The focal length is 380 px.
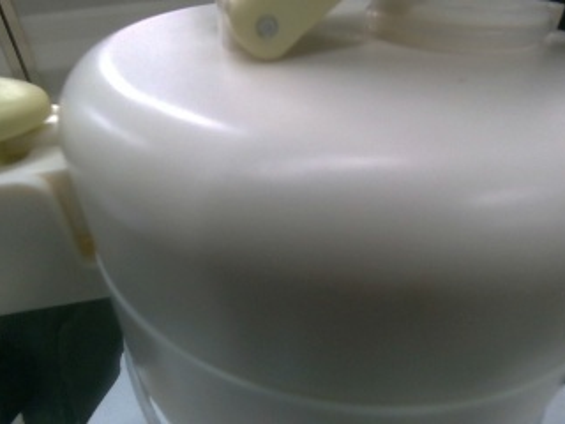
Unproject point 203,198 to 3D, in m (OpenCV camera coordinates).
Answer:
(-0.009, -0.002, 0.045)

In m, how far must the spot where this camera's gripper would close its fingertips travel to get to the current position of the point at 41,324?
0.074

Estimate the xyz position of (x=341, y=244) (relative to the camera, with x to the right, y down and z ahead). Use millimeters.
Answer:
(7, 4, 44)

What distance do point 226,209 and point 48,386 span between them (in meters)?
0.043

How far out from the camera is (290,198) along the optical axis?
44 millimetres

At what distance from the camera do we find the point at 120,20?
1.205m

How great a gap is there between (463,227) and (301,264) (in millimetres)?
19

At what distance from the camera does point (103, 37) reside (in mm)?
1195

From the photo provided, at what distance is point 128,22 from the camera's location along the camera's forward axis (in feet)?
3.999

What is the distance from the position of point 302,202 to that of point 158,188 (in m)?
0.018

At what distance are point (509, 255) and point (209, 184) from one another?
0.036 metres

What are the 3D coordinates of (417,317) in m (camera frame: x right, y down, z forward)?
(0.017, 0.013, 0.047)

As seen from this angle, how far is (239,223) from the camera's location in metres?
0.045

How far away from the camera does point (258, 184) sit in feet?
0.147

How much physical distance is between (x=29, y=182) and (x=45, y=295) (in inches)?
0.72

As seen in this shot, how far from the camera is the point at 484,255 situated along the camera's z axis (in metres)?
0.045

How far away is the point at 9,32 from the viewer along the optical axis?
103.7cm

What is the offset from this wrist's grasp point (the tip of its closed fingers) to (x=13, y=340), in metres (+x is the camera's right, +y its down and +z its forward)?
(-0.051, 0.011, -0.057)

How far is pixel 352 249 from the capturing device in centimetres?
4.4
